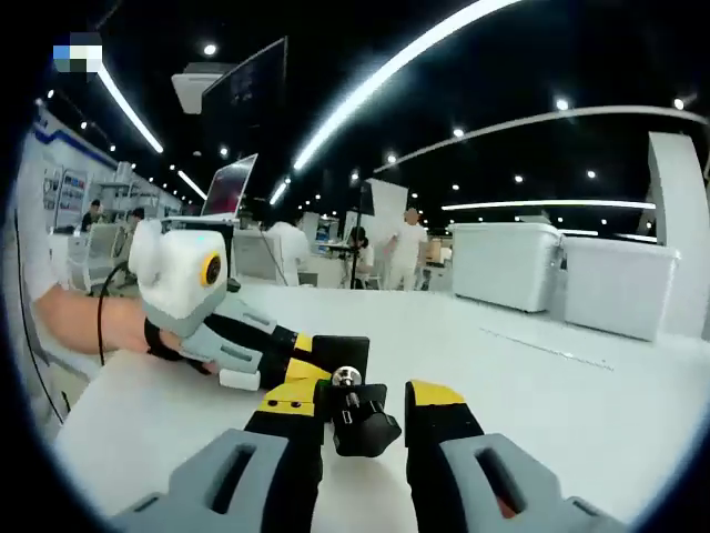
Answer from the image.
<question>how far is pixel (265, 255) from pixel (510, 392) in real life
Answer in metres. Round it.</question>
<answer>1.38</answer>
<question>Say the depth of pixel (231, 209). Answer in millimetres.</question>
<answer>694</answer>
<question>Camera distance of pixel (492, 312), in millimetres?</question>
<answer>612</answer>
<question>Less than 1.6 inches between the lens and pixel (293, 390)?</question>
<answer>no</answer>
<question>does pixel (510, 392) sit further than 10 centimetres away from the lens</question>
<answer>yes</answer>
